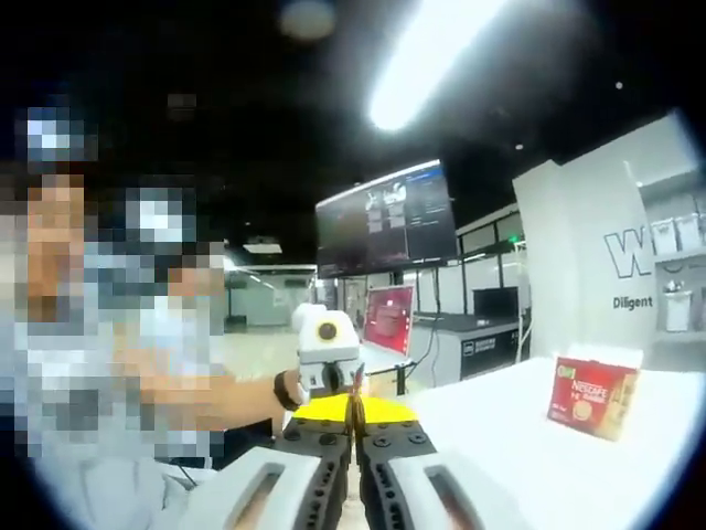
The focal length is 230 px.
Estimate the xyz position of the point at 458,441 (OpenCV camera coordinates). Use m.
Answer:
(0.234, 0.350, 0.402)

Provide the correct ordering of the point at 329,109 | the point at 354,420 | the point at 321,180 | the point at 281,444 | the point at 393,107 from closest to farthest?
the point at 281,444, the point at 354,420, the point at 393,107, the point at 329,109, the point at 321,180

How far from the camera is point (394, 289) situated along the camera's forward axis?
0.829 meters

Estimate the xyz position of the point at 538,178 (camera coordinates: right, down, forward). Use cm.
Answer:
(214.1, -124.3, 186.2)

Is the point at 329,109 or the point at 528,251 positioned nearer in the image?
the point at 329,109

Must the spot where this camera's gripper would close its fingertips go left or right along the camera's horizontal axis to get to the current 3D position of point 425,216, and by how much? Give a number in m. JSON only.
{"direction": "right", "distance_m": 0.211}

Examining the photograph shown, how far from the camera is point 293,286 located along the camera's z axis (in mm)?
4450

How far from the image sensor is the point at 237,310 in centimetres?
424.2

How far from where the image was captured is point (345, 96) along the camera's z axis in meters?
1.403

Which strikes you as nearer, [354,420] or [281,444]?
[281,444]

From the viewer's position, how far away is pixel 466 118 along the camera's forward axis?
149.3cm

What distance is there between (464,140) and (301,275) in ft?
11.947

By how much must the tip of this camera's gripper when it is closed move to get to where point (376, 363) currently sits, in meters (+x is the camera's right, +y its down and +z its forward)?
(0.059, 0.191, 0.578)

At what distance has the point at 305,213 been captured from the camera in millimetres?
3523

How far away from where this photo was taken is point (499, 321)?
91.87 inches

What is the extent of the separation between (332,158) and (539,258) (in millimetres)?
2556

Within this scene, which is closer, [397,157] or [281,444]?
[281,444]

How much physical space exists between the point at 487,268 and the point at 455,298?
1.011 m

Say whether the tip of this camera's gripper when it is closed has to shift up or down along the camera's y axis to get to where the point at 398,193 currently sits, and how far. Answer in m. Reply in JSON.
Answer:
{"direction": "up", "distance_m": 0.369}

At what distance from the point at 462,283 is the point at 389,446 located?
4.696 m

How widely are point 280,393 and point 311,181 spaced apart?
9.103 ft

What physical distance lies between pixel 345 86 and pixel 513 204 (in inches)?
116.94

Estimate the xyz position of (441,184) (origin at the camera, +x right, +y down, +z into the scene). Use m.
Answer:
(0.273, -0.314, 0.646)

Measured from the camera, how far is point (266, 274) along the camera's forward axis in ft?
14.382

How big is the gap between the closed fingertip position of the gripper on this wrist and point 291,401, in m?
0.281

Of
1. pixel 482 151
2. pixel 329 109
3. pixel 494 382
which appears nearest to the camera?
pixel 494 382

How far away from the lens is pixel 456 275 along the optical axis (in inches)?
174.05
